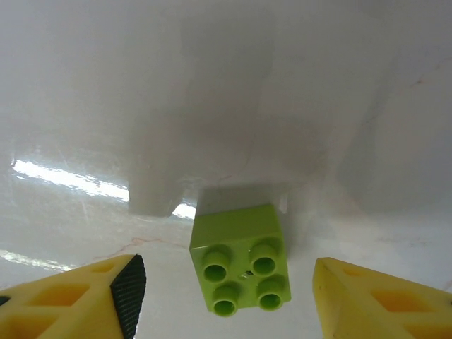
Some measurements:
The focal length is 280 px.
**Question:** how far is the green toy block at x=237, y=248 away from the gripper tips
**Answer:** 0.3 in

